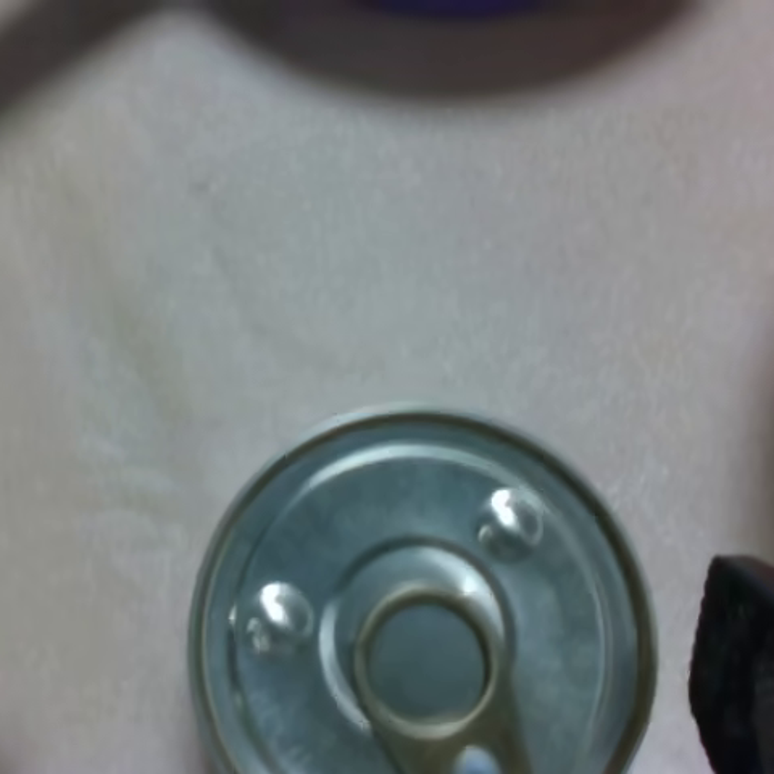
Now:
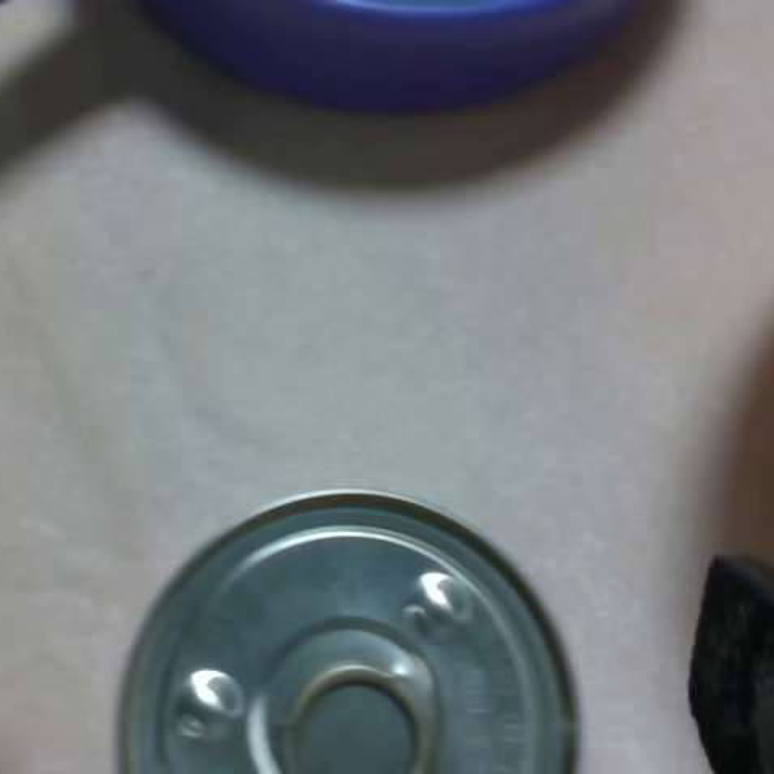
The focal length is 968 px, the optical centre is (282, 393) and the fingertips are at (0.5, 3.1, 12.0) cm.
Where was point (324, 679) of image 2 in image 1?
[395, 597]
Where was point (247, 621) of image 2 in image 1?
[317, 537]
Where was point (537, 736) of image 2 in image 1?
[610, 659]
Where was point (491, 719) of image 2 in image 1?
[563, 641]
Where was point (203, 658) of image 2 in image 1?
[273, 572]
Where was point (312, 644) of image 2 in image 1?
[381, 561]
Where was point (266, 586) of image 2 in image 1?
[335, 503]
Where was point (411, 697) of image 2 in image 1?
[483, 616]
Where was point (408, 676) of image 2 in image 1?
[479, 595]
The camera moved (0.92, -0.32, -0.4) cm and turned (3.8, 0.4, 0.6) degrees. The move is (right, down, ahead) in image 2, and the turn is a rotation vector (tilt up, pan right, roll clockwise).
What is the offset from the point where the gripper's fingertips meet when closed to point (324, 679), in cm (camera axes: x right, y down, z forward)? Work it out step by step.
Same point in image 1: (395, 597)
Lens distortion: small
Corrected for the turn = (395, 597) rotated by (-3.8, -0.4, -0.6) degrees = (392, 664)
Parallax in x = 392 - 324 = 68 px
Pixels from centre = 392 - 282 = 110 px
Depth = (focal length * move right - pixels from centre * move ahead) / parallax = (968 * 0.92 - 110 * (-0.4)) / 68 = (890.56 - (-44)) / 68 = 934.56 / 68 = 13.7 cm
Right of the camera = (x - centre x) * depth / focal length = (324 - 282) * 13.7 / 968 = 0.6 cm
Down from the camera = (y - centre y) * depth / focal length = (679 - 393) * 13.7 / 968 = 4.0 cm
Offset = (right, down, depth) - fingertips = (0.6, 4.0, 13.7) - (0.5, 3.1, 12.0) = (0.1, 0.9, 1.7) cm
Would closing now pinch that exact spot? maybe
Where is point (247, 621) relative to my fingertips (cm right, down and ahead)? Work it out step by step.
Same point in image 1: (317, 537)
Lens distortion: small
Corrected for the turn = (317, 537) rotated by (-3.8, -0.4, -0.6) degrees = (312, 603)
Parallax in x = 312 - 247 = 65 px
Pixels from centre = 312 - 282 = 30 px
Depth = (focal length * move right - pixels from centre * move ahead) / parallax = (968 * 0.92 - 30 * (-0.4)) / 65 = (890.56 - (-12)) / 65 = 902.56 / 65 = 13.9 cm
Right of the camera = (x - centre x) * depth / focal length = (247 - 282) * 13.9 / 968 = -0.5 cm
Down from the camera = (y - centre y) * depth / focal length = (621 - 393) * 13.9 / 968 = 3.3 cm
Offset = (right, down, depth) - fingertips = (-0.5, 3.3, 13.9) - (0.5, 3.1, 12.0) = (-1.0, 0.2, 1.9) cm
Would closing now pinch that exact spot? no
